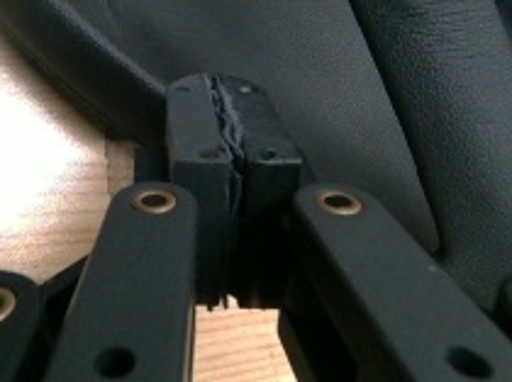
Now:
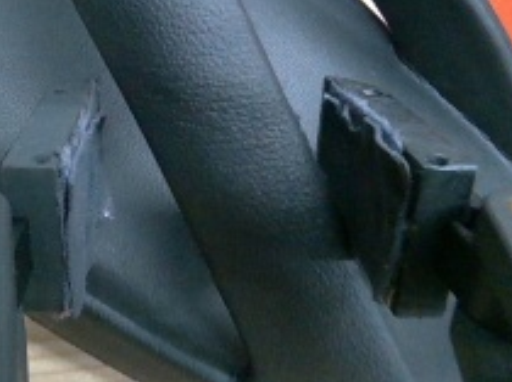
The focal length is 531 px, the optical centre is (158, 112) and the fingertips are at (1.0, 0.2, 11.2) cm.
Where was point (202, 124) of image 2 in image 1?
[433, 34]
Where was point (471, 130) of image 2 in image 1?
out of view
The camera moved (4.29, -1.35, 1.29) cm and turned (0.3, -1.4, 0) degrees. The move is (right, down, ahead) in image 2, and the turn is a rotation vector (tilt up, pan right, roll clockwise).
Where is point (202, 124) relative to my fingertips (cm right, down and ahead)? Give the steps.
Same point in image 1: (433, 34)
Lens distortion: small
With the camera's turn undone = (433, 34) rotated by (-0.3, 1.4, 0) degrees = (449, 36)
Parallax in x = 449 - 202 = 247 px
Pixels from centre = 449 - 158 = 291 px
Depth = (focal length * move right - pixels from centre * move ahead) / parallax = (531 * 4.29 - 291 * 1.29) / 247 = (2277.99 - 375.39) / 247 = 1902.6 / 247 = 7.7 cm
Right of the camera = (x - centre x) * depth / focal length = (202 - 158) * 7.7 / 531 = 0.6 cm
Down from the camera = (y - centre y) * depth / focal length = (124 - 112) * 7.7 / 531 = 0.2 cm
Offset = (right, down, depth) - fingertips = (0.6, 0.2, 7.7) - (1.0, 0.2, 11.2) = (-0.4, 0.0, -3.5) cm
Between the fingers? maybe
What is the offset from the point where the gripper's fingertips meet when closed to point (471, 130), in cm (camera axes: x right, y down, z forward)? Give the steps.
Same point in image 1: out of view, so can't triangulate
Estimated depth: about 14.4 cm
Right of the camera = (x - centre x) * depth / focal length = (471 - 158) * 14.4 / 531 = 8.5 cm
Down from the camera = (y - centre y) * depth / focal length = (130 - 112) * 14.4 / 531 = 0.5 cm
Offset = (right, down, depth) - fingertips = (8.5, 0.5, 14.4) - (1.0, 0.2, 11.2) = (7.5, 0.3, 3.2) cm
Between the fingers? no
